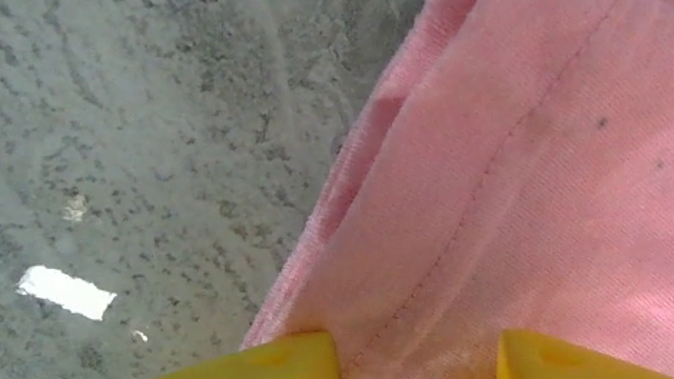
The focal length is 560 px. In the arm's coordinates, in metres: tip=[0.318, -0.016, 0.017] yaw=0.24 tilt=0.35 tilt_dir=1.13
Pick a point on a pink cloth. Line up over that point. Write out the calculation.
Pink cloth: at (600, 152)
Going straight down, the gripper lands at: (412, 360)
Error right in the picture ≈ 0.031 m
Error up in the picture ≈ 0.034 m
Picture right, in the arm's axes = (cos(yaw), sin(yaw)) = (cos(0.24), sin(0.24)) = (0.971, 0.238)
Picture up, in the arm's axes = (-sin(yaw), cos(yaw)) = (-0.238, 0.971)
Move = error right × picture right + error up × picture up = 0.031 × (0.971, 0.238) + 0.034 × (-0.238, 0.971) = (0.022, 0.040) m
Target = tip + move = (0.318, -0.016) + (0.022, 0.040) = (0.340, 0.024) m
Length of the move = √(0.022² + 0.040²) = 0.046 m
Lined up to begin with (within 0.02 m)? 0.046 ≥ 0.02, so no
